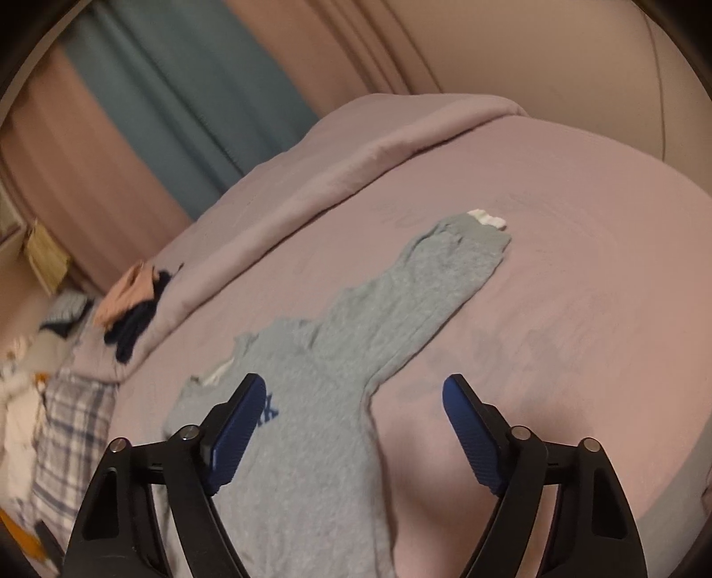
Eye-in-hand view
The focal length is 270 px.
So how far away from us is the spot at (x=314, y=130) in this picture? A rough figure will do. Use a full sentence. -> The z-distance from the camera to the spot at (x=314, y=130) is 100 cm.
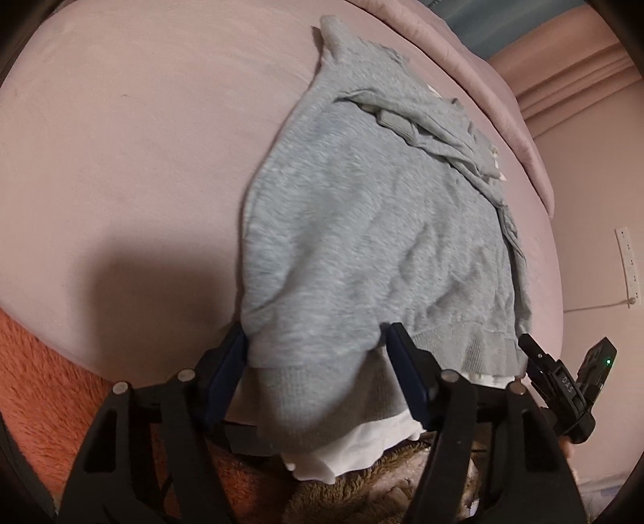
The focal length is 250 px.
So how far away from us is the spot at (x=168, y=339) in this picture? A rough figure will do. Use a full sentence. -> The z-distance from the camera to the spot at (x=168, y=339) is 9 cm.
